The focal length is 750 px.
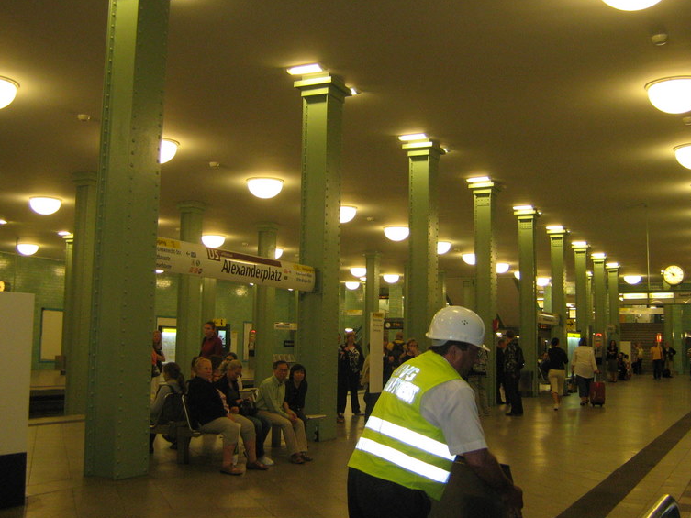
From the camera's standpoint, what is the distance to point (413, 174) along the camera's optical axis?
14.7 meters

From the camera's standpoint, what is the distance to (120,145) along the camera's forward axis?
7556 mm

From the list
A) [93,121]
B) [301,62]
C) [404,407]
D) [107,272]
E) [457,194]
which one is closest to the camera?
[404,407]

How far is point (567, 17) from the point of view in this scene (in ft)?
29.7

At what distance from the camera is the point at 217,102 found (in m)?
12.6

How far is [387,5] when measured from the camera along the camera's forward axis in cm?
884

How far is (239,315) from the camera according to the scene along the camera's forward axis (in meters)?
43.3

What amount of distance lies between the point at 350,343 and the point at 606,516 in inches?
326

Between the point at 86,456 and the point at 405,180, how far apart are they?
12.2 meters

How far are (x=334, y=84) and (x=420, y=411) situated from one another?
28.8 feet

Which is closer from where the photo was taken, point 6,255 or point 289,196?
point 289,196

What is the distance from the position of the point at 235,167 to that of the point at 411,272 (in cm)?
536

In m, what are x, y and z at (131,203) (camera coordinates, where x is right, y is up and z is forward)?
(-2.14, 0.55, 7.52)

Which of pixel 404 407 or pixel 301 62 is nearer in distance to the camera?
pixel 404 407

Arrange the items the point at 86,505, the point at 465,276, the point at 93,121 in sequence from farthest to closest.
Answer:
the point at 465,276 → the point at 93,121 → the point at 86,505

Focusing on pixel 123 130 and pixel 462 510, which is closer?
pixel 462 510

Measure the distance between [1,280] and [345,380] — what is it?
22931 millimetres

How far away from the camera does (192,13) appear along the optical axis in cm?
909

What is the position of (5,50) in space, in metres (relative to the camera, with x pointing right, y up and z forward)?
(-4.69, 2.88, 10.35)

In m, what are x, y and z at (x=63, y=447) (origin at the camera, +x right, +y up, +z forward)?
(-3.62, -2.43, 9.62)

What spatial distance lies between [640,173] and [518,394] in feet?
19.5

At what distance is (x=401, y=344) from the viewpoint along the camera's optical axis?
15.0 meters

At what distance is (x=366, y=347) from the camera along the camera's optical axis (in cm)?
3449
